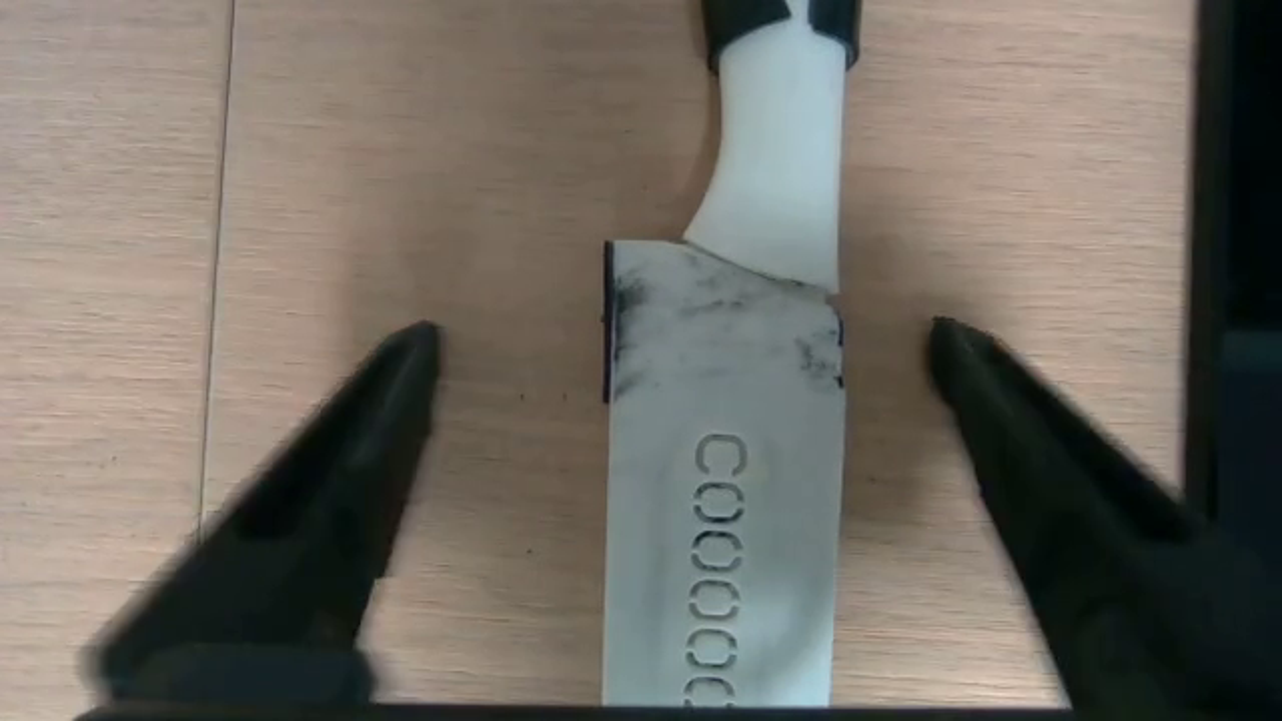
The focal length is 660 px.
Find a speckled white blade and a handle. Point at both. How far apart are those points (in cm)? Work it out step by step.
Speckled white blade: at (728, 397), depth ≈ 11.8 cm
Handle: at (782, 41), depth ≈ 12.2 cm
Difference across the image ≈ 6.8 cm
Depth difference = 12.2 − 11.8 = 0.4 cm
Distance = √(difference across the image² + depth difference²) = √(6.8² + 0.4²) = 6.8 cm
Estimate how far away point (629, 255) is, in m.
0.121
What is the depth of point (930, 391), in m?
0.137
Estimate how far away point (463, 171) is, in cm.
14.1
